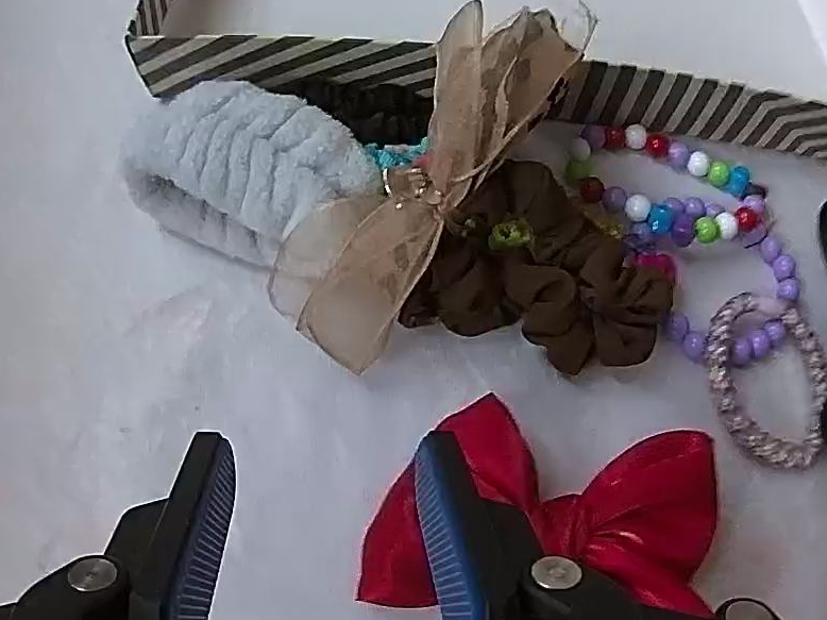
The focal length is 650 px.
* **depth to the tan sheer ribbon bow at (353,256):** 185 mm
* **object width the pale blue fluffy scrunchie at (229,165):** 68 mm
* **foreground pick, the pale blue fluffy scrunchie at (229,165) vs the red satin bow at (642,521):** the red satin bow
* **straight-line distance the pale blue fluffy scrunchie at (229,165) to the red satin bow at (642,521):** 160 mm
